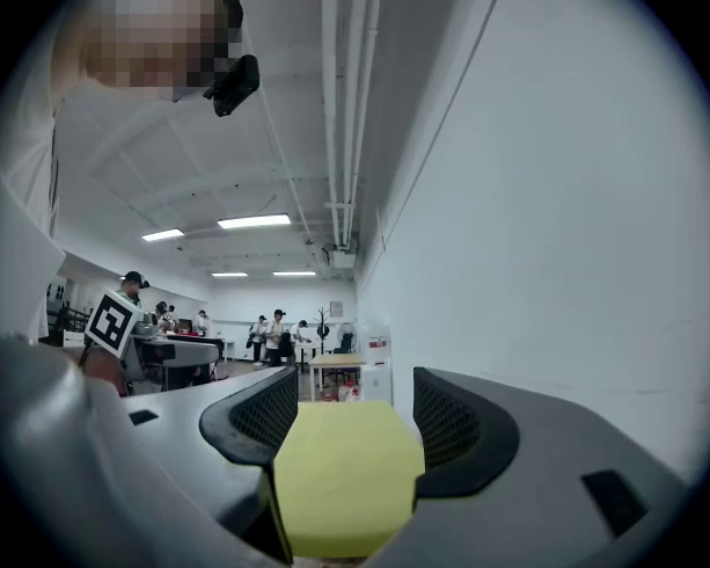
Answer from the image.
camera depth of pixel (321, 238): 13.4 feet
pixel (206, 240) range from camera: 12.2 feet
distance between pixel (495, 262) and pixel (447, 155): 1.9 feet
measured depth of pixel (495, 262): 1.5 feet
pixel (270, 296) distance from lens: 17.2 feet
